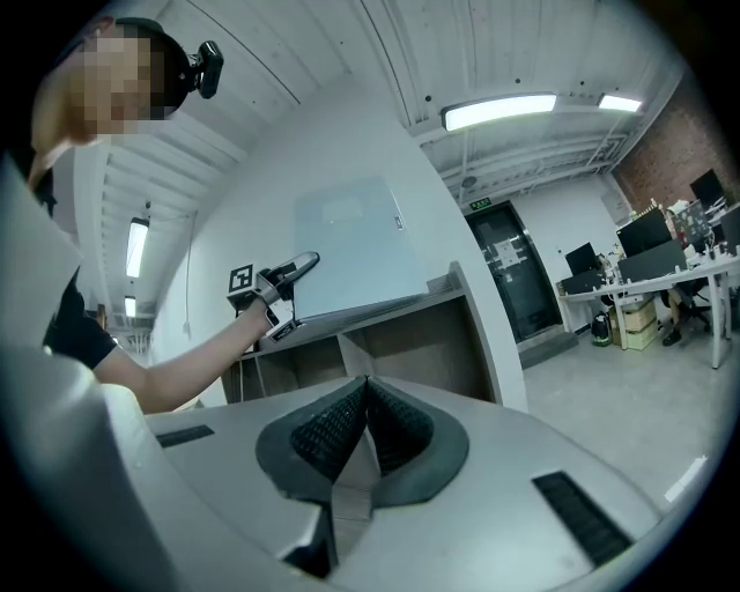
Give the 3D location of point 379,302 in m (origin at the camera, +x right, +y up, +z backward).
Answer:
(0.016, -0.016, -0.307)

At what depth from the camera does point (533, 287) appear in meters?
2.322

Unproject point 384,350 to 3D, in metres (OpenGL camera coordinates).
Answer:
(0.036, -0.150, -0.439)

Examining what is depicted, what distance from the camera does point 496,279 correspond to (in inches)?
102.59

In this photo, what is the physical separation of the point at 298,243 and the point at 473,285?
411 mm

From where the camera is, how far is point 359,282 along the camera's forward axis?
0.318 metres

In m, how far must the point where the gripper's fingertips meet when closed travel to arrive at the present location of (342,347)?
0.249

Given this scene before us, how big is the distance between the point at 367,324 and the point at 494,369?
0.238 meters

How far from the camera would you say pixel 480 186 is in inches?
89.12

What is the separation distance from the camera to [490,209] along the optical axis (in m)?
2.413

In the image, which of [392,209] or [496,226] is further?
[496,226]

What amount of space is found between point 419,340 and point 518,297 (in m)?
3.114

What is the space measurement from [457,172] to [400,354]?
2353 millimetres

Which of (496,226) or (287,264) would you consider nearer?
(287,264)

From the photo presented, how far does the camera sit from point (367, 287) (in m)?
0.314

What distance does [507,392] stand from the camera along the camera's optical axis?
1.035 feet

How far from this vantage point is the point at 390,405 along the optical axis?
0.084 m

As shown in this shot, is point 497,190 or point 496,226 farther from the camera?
point 496,226

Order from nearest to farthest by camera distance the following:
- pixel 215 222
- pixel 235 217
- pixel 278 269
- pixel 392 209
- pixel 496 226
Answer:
pixel 278 269 < pixel 392 209 < pixel 235 217 < pixel 215 222 < pixel 496 226

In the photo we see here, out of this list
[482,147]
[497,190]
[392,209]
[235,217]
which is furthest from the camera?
[497,190]

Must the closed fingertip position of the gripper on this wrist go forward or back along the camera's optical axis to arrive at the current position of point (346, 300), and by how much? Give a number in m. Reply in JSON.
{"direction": "forward", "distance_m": 0.203}

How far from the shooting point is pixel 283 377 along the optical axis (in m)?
0.497

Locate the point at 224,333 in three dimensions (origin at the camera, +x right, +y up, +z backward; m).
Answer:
(-0.278, -0.077, -0.272)

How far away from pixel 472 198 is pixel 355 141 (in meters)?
2.518

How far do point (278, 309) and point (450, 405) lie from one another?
30.1 cm

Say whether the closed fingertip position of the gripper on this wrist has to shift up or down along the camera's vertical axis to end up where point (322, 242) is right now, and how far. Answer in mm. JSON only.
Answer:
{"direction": "up", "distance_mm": 161}

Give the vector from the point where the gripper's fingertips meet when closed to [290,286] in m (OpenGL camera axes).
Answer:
(-0.149, 0.067, -0.217)
